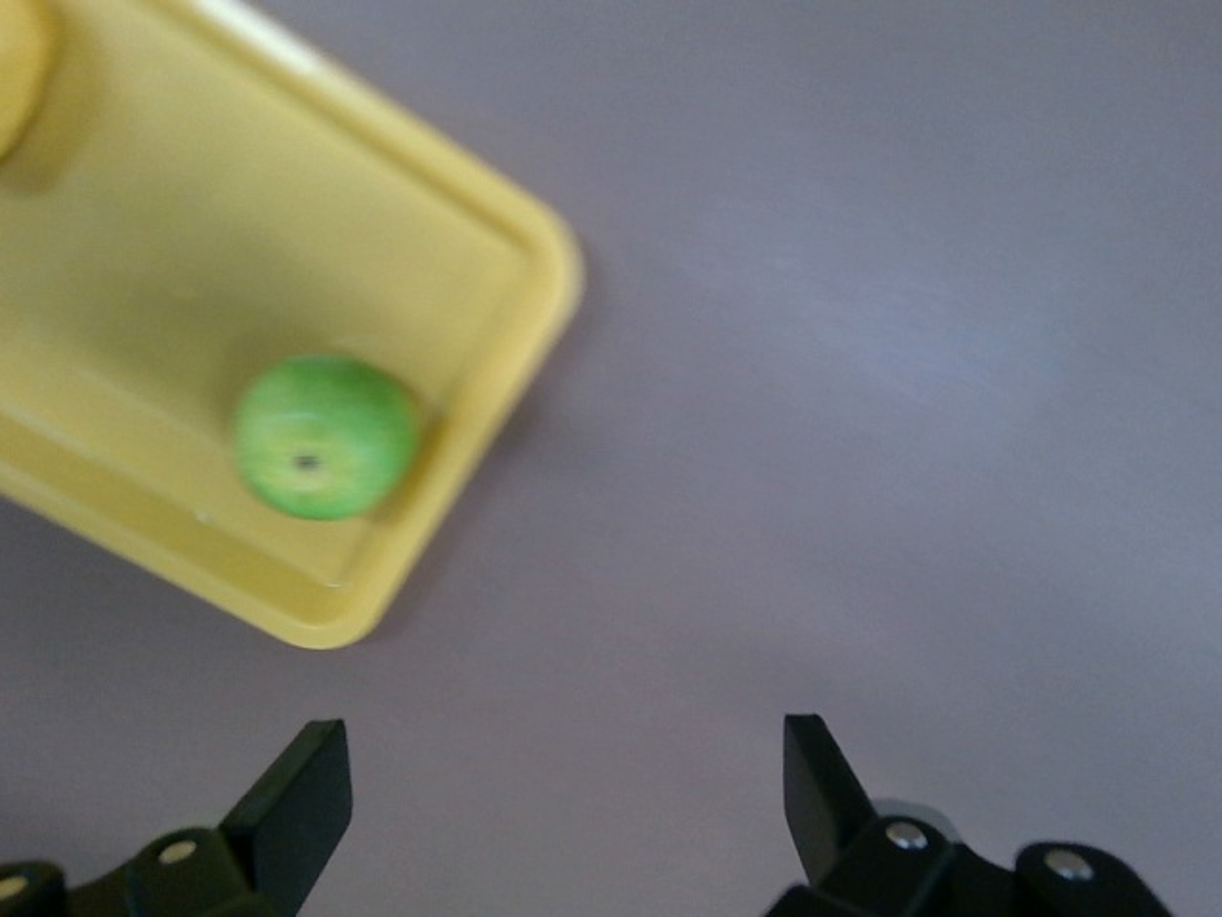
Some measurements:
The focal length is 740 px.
How much jaw opening does the apple at pixel (327, 436) require? [meters] Leave out the unit. -> 0.078
Tell me the distance between the camera and the apple at pixel (327, 436). [meters] Leave out the unit. -> 0.316
Judging from the image, how far is the apple at pixel (327, 436) from the tray at pixel (212, 230)? [meters] Leave out the unit. -> 0.134
what is distance of the tray at pixel (212, 230) to the camera
[meters] Leave out the unit. -> 0.360
